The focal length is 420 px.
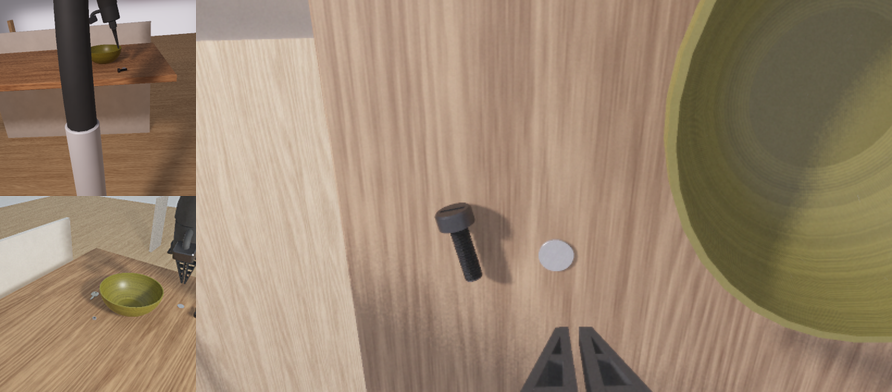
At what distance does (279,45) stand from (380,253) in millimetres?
945

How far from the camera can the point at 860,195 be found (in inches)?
8.07

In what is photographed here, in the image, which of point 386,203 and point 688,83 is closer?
point 688,83

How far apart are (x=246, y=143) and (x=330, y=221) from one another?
0.267 metres

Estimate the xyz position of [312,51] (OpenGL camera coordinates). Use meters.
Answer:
(-0.519, 0.324, -0.950)

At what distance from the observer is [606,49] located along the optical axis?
19.3 cm

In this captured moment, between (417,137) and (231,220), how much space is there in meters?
1.178

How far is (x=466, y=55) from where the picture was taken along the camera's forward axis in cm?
19.6

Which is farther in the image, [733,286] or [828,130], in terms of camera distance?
[828,130]

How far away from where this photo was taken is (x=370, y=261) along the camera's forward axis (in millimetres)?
237

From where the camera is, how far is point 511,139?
210 millimetres

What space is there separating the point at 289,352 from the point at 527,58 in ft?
4.626

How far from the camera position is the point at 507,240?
230 mm

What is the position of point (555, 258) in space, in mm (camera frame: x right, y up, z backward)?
(6, -34, -231)

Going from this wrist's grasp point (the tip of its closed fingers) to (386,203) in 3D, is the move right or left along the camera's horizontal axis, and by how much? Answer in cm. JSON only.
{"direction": "left", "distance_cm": 9.3}

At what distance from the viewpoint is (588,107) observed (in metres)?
0.203

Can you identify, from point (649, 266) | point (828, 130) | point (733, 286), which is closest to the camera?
point (733, 286)

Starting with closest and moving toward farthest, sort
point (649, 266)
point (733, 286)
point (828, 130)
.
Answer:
1. point (733, 286)
2. point (828, 130)
3. point (649, 266)

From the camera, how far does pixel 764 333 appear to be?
24.8 centimetres

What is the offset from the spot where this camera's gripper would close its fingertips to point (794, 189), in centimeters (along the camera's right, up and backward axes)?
(11.3, 5.0, -6.7)

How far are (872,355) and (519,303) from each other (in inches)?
8.38

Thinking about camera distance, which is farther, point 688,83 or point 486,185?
point 486,185

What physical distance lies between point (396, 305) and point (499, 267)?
0.219 ft

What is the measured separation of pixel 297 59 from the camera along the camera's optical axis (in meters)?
0.958

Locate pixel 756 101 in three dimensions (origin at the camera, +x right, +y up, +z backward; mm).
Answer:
(98, 44, -196)

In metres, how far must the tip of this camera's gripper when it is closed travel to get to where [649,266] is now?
0.104
